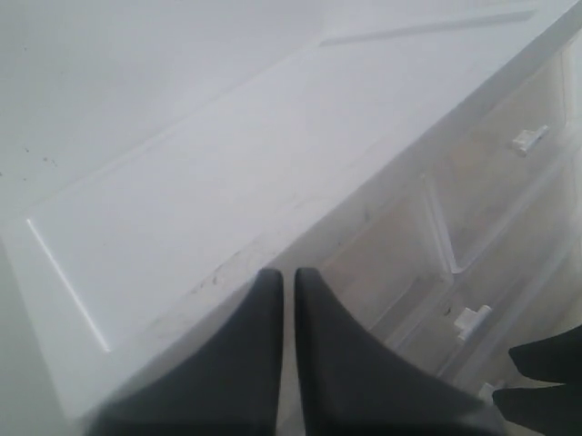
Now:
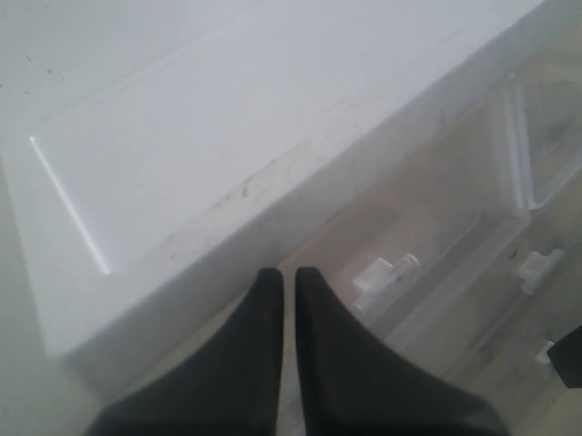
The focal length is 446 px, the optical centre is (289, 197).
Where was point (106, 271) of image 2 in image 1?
[107, 348]
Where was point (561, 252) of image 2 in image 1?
[487, 307]
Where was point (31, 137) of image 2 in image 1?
[28, 219]
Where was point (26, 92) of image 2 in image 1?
[24, 178]
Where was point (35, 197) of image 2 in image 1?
[39, 280]
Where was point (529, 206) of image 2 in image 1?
[452, 270]
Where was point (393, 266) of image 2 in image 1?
hidden
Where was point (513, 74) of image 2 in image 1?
[424, 172]
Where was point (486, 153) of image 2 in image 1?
[412, 232]
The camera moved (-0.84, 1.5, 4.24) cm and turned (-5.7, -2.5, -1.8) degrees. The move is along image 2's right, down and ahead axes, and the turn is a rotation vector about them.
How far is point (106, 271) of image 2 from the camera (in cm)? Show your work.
Match in image 1: (107, 348)
Lens distortion: small
Corrected for the turn = (107, 348) rotated by (5.7, 2.5, 1.8) degrees = (130, 293)
Shift in x = 130 - 106 = 24 px
Pixels from centre = 130 - 289 = -159 px
Depth = (focal length * move right - pixels from centre * move ahead) / shift = (446 * (-0.84) - (-159) * 4.24) / 24 = (-374.64 - (-674.16)) / 24 = 299.52 / 24 = 12.5 cm
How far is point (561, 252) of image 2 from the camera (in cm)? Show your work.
Match in image 1: (487, 307)
Lens distortion: small
Corrected for the turn = (487, 307) rotated by (5.7, 2.5, 1.8) degrees = (504, 269)
Shift in x = 504 - 561 = -57 px
Pixels from centre = 504 - 289 = 215 px
Depth = (focal length * move right - pixels from centre * move ahead) / shift = (446 * (-0.84) - 215 * 4.24) / (-57) = (-374.64 - 911.6) / (-57) = -1286.24 / (-57) = 22.6 cm
